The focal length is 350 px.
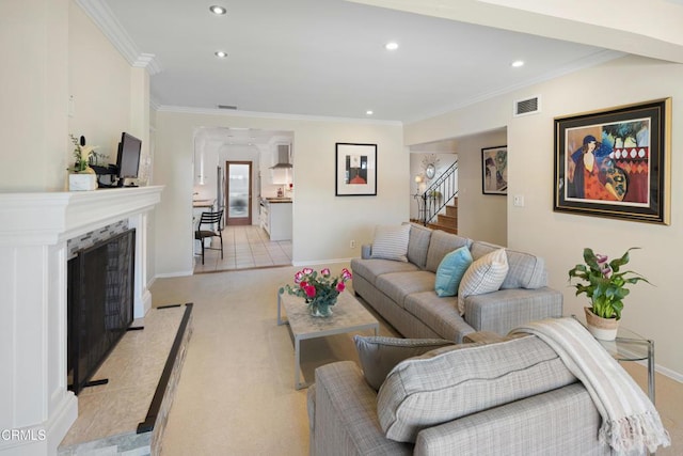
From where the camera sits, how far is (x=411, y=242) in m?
4.20

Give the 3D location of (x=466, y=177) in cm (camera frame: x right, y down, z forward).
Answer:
(226, -90, 634)

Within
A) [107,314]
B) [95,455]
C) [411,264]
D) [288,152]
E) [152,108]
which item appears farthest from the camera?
[288,152]

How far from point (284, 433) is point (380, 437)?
1224 mm

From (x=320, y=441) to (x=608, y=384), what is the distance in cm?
104

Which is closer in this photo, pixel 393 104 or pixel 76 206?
pixel 76 206

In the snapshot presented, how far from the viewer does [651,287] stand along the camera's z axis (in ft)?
9.08

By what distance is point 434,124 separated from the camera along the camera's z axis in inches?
215

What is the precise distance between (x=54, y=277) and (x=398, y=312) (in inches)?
97.6

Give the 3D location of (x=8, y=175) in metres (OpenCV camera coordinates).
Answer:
(-1.57, -0.25, 1.66)

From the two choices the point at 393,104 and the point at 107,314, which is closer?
the point at 107,314

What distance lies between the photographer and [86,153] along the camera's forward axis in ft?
6.62

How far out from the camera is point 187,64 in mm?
3398

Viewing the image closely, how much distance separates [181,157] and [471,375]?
5337 millimetres

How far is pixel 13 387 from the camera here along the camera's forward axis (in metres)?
1.58

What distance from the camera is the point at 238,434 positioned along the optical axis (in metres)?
2.04

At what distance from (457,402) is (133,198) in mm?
2660

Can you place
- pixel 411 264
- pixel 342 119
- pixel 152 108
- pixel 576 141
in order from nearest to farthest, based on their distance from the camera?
pixel 576 141
pixel 411 264
pixel 152 108
pixel 342 119

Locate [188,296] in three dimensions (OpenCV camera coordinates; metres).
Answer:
(-1.95, 0.87, 4.47)

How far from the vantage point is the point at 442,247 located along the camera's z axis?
3.61 m

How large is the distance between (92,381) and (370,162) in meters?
5.15

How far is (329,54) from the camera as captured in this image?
10.2 feet

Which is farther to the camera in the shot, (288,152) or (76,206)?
(288,152)
